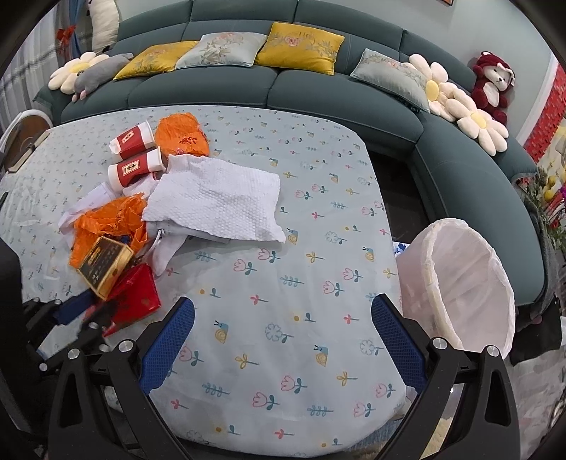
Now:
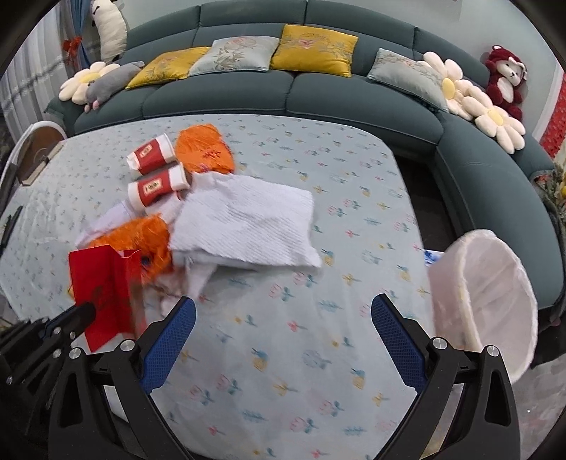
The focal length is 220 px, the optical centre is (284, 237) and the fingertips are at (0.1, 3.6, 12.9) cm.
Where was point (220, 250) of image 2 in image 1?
[189, 223]
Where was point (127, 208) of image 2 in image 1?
[107, 189]
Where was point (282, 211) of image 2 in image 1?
[250, 191]
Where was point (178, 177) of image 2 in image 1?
[155, 159]
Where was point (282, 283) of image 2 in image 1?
[246, 258]
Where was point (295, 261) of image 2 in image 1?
[260, 237]
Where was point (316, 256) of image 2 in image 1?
[280, 233]
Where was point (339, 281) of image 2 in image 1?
[302, 258]
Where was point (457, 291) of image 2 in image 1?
[425, 273]
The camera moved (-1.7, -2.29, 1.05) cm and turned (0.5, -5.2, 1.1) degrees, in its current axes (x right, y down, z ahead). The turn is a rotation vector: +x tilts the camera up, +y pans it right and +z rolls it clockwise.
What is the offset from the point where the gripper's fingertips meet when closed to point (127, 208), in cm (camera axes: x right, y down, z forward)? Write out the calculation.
Same point in image 1: (107, 189)
Lens distortion: too large to triangulate
Depth by eye ≈ 24.2 cm
Right of the camera ≈ -21.4 cm
Down from the camera ≈ -4.0 cm
From the fingertips = (right, down, depth) - fingertips = (-21.4, -4.0, 24.2) - (0.1, 3.6, 12.9) = (-21.5, -7.6, 11.3) cm
Is that point where the fingertips would close? no
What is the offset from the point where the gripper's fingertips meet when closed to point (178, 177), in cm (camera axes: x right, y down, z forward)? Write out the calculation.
Same point in image 1: (155, 159)
Lens distortion: too large to triangulate
Depth by eye ≈ 24.7 cm
Right of the camera ≈ -13.3 cm
Down from the camera ≈ -7.6 cm
From the fingertips = (right, down, depth) - fingertips = (-13.3, -7.6, 24.7) - (0.1, 3.6, 12.9) = (-13.4, -11.2, 11.8) cm
Is that point where the fingertips would close? no
